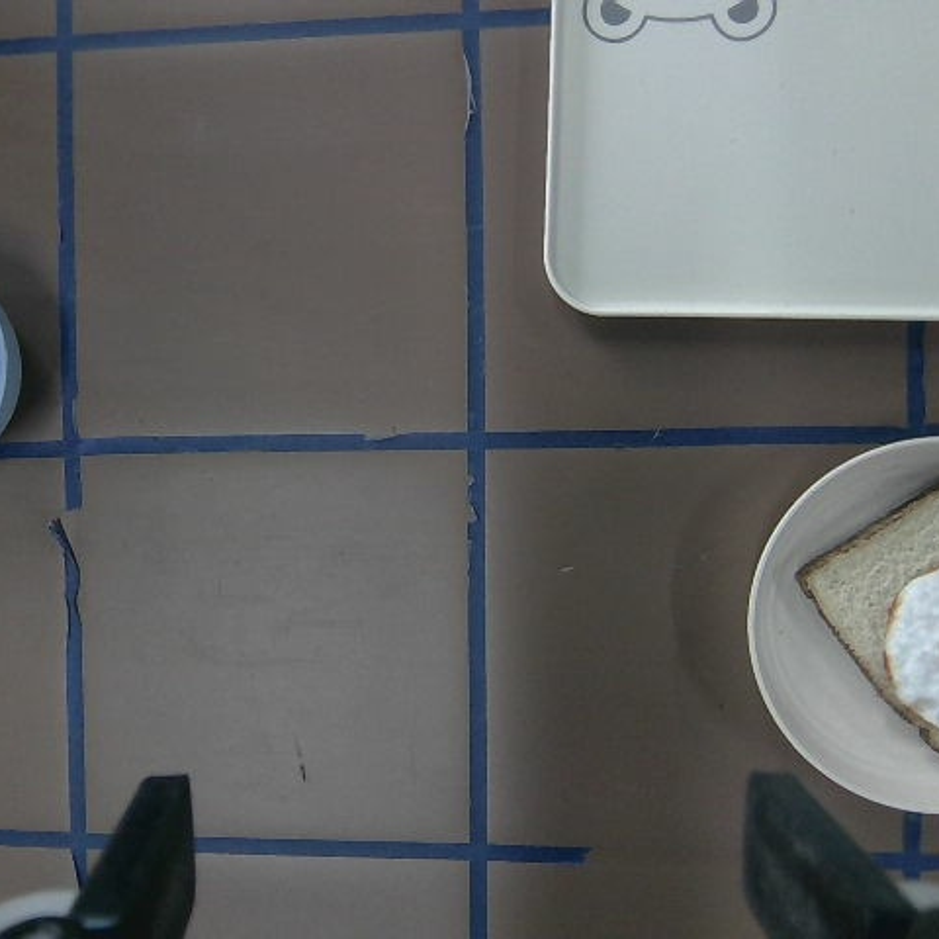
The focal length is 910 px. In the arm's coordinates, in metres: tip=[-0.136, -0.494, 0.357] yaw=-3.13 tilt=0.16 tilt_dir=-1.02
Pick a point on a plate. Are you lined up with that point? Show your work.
Plate: at (826, 709)
Spot straight below the gripper: (470, 586)
Gap right in the image ≈ 0.195 m
Gap up in the image ≈ -0.069 m
Image right, in the arm's axes = (cos(yaw), sin(yaw)) = (cos(-3.13), sin(-3.13)) = (-1.000, -0.012)
Image up, in the arm's axes = (-sin(yaw), cos(yaw)) = (0.012, -1.000)
Move = gap right · image right + gap up · image up = 0.195 · (-1.000, -0.012) + (-0.069) · (0.012, -1.000) = (-0.196, 0.067) m
New position = tip + move = (-0.136, -0.494) + (-0.196, 0.067) = (-0.332, -0.427) m
Distance to move = √((-0.196)² + 0.067²) = 0.207 m
Lined up (within 0.02 m)? 0.207 ≥ 0.02, so no
